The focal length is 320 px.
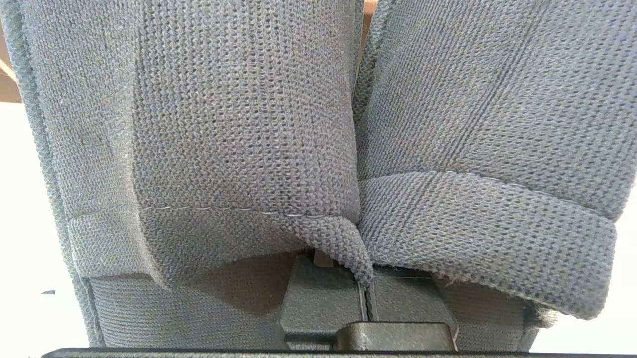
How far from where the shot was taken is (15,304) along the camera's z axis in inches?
24.06

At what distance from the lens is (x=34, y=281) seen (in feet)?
2.076

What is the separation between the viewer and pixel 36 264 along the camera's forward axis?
2.122 ft

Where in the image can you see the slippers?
(249, 124)

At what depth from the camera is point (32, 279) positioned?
635mm
